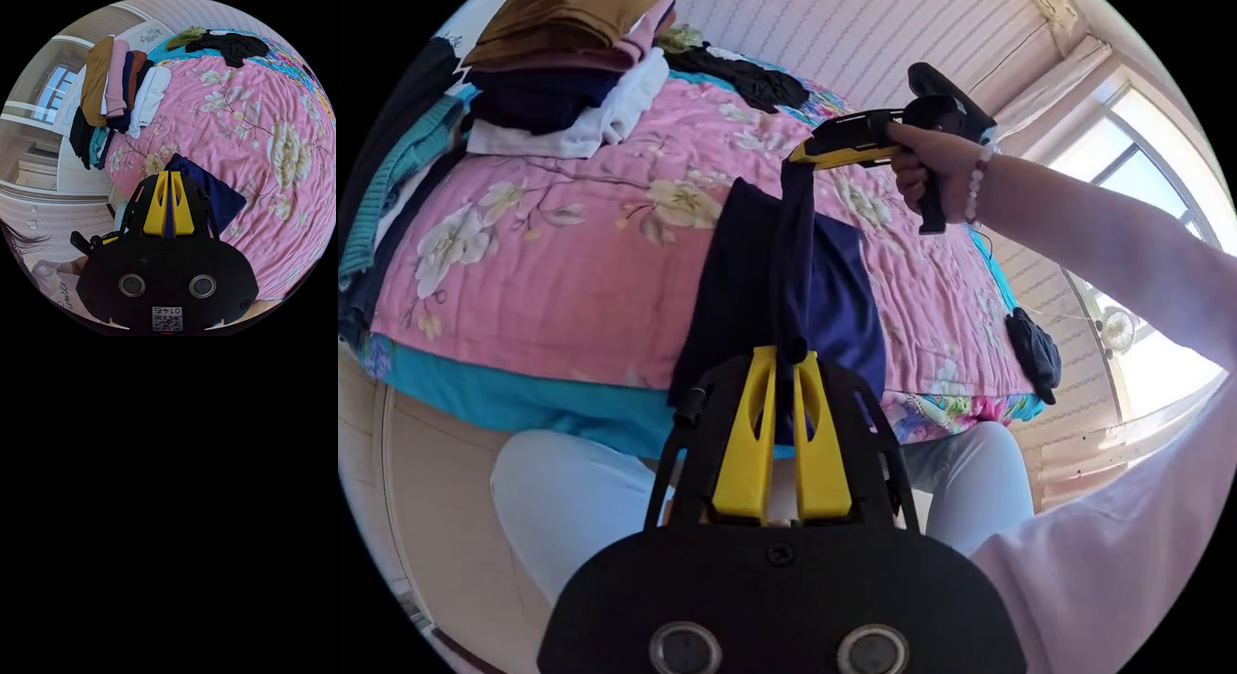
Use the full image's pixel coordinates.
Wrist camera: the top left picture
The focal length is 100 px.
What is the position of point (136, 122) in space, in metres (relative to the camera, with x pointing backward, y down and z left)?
(-0.340, -0.187, 0.116)

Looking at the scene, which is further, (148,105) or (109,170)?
(109,170)

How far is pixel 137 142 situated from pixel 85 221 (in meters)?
1.491

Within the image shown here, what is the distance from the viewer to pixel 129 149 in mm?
398

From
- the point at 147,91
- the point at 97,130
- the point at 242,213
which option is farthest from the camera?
the point at 97,130

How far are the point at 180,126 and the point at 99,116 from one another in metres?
0.255

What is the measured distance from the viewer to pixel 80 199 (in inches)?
47.10

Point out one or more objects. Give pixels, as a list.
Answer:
- loose black garment (231, 44)

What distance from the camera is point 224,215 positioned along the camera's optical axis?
183mm

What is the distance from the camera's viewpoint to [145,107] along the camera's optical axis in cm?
32.6

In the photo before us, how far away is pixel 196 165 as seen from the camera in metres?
0.241

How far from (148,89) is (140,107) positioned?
0.277 ft

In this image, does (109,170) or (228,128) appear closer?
(228,128)

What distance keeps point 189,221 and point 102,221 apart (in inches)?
65.42

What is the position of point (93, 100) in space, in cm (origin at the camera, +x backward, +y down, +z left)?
(-19.9, -21.3, 22.2)

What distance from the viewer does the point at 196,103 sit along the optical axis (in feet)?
0.873

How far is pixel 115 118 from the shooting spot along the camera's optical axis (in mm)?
304

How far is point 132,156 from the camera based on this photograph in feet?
1.256
